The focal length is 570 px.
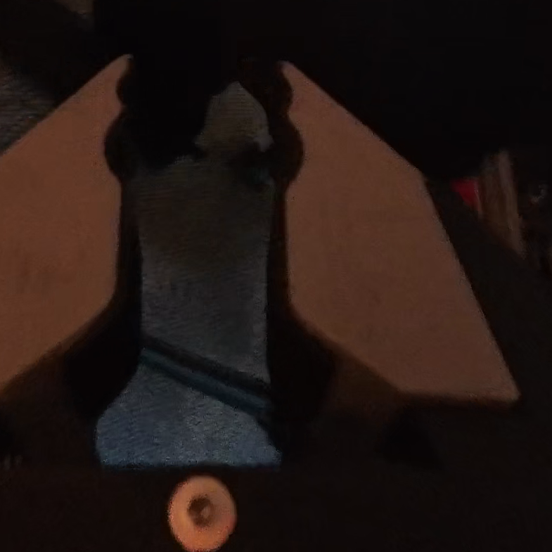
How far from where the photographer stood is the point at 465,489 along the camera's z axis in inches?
2.54

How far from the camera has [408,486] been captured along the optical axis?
61 millimetres

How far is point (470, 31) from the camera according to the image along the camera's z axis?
0.15 metres

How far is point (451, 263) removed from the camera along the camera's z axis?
0.279 feet

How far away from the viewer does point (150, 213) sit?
728 millimetres

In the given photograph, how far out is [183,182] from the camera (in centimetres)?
76.3

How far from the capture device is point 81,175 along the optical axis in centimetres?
9.0

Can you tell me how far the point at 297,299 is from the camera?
3.08 inches

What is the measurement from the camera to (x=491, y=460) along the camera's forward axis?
6.8 centimetres
